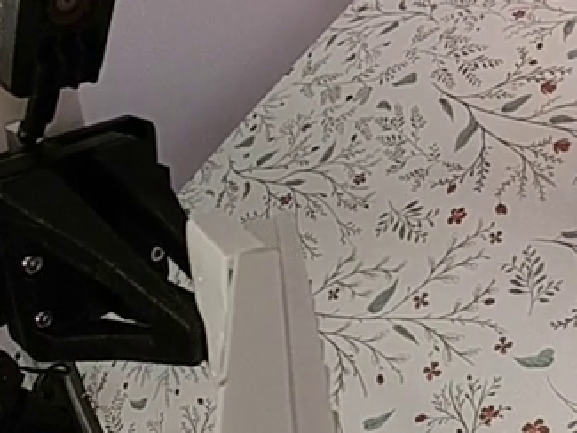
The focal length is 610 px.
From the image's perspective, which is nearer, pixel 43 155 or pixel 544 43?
pixel 43 155

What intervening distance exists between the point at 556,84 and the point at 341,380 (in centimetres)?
31.8

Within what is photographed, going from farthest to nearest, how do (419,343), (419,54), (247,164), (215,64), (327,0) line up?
(327,0)
(215,64)
(247,164)
(419,54)
(419,343)

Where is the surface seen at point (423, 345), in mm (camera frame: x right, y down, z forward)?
(100, 95, 435)

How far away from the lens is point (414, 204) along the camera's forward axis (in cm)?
52.3

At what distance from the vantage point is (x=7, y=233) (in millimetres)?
171

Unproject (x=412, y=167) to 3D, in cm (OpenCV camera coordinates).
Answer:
(11.5, -4.5, 55.2)

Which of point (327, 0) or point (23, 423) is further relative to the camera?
point (327, 0)

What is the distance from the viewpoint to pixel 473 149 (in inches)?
20.42

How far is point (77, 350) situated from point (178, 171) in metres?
0.667

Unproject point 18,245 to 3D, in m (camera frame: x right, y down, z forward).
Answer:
(-0.082, 0.009, 0.173)

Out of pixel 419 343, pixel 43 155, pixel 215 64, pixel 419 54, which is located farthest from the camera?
pixel 215 64

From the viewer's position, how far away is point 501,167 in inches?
19.20

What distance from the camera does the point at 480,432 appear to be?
1.200 ft

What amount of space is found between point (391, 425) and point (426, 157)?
0.251 metres

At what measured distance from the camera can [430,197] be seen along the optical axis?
1.697 feet

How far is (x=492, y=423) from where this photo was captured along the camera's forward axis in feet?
1.194

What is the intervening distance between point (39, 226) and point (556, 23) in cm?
54.4

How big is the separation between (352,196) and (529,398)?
277 millimetres

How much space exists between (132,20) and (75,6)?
61.1cm

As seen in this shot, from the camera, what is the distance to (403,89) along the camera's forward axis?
629 millimetres

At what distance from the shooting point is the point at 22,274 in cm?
17.7
